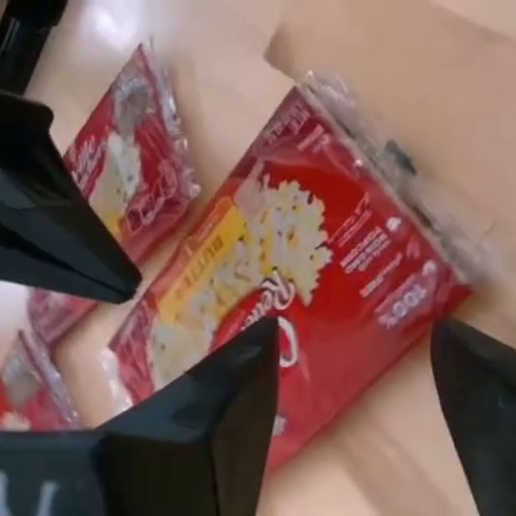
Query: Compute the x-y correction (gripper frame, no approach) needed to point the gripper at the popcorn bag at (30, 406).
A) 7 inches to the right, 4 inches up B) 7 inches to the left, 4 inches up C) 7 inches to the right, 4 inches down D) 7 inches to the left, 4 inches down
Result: D
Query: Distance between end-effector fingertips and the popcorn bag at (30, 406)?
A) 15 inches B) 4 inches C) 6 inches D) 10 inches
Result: D
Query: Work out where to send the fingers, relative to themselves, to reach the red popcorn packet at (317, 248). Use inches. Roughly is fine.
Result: 0 inches to the left, 0 inches up, 2 inches forward
